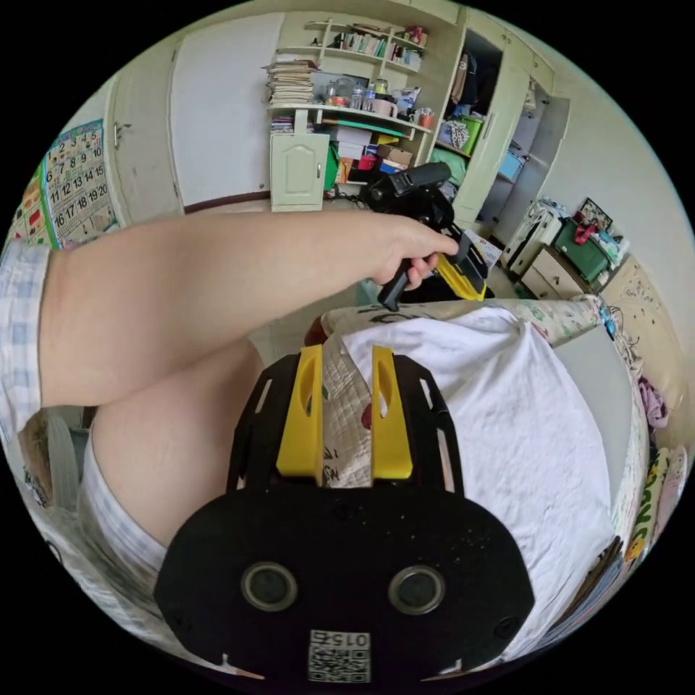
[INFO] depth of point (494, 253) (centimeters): 142.1
